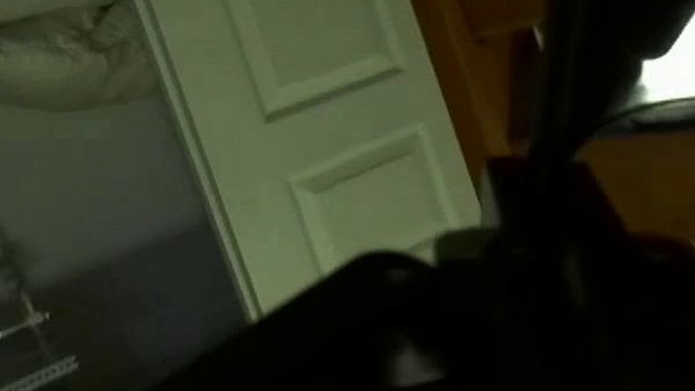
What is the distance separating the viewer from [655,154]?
0.504 meters

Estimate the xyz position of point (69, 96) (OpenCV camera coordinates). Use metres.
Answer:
(-0.510, -0.184, 1.582)

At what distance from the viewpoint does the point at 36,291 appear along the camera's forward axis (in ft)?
6.123

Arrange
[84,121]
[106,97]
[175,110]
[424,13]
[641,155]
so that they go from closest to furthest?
[641,155]
[424,13]
[175,110]
[106,97]
[84,121]

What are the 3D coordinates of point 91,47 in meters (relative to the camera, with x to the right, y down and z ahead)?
(-0.463, -0.270, 1.550)

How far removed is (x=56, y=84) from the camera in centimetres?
154.0

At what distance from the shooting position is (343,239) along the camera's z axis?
1.436 meters

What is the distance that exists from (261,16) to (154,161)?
2.303 feet

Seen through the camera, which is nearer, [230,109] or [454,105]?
[454,105]

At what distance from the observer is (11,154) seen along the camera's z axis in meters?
1.837

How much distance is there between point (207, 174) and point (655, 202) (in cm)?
91.6

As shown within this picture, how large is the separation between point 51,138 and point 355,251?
0.806m

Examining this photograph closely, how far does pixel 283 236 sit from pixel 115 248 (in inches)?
26.76

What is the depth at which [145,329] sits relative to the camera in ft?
6.445

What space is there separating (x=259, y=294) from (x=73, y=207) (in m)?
0.695

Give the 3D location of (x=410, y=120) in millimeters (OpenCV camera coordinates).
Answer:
(109, -130, 1477)

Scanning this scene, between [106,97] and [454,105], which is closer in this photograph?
[454,105]

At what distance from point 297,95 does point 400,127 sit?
0.641 ft

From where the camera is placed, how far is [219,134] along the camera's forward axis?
1.341 m

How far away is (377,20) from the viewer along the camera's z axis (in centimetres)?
144.2

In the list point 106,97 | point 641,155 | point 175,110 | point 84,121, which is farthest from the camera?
point 84,121

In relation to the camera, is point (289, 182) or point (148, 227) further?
point (148, 227)

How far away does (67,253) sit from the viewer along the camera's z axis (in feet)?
6.203
